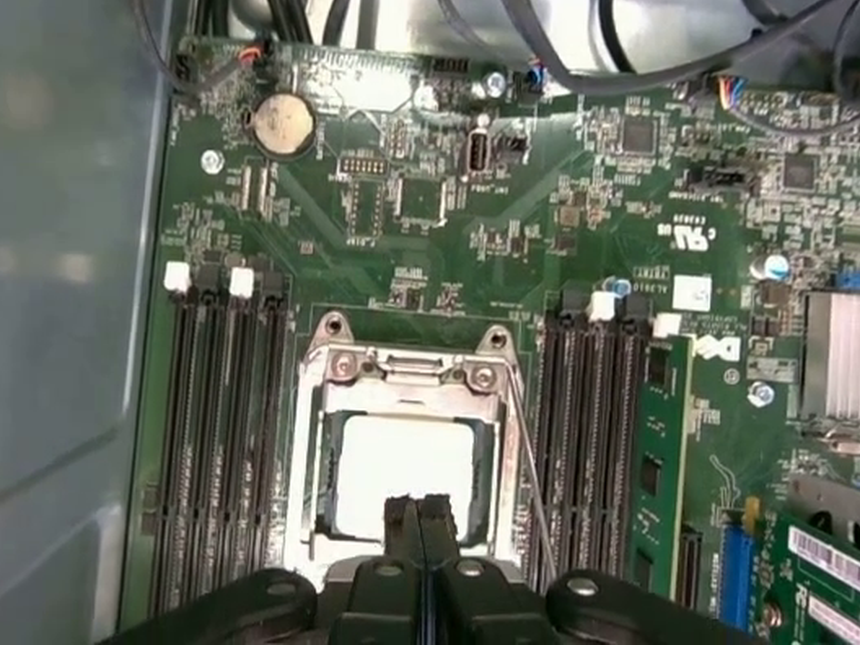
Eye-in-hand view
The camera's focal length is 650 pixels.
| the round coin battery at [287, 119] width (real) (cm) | 2.0 |
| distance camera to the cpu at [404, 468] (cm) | 20.9 |
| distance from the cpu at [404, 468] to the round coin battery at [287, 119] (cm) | 12.1 |
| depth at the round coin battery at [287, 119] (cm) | 21.7 |
